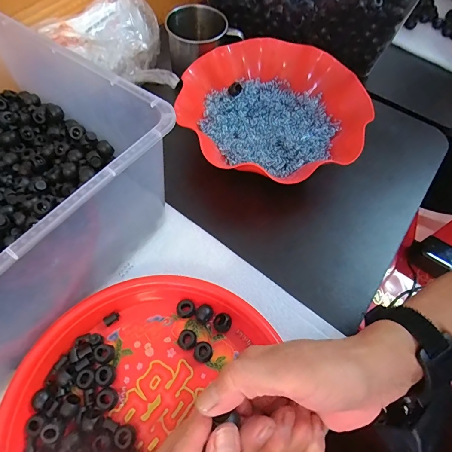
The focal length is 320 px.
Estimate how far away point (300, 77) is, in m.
0.382
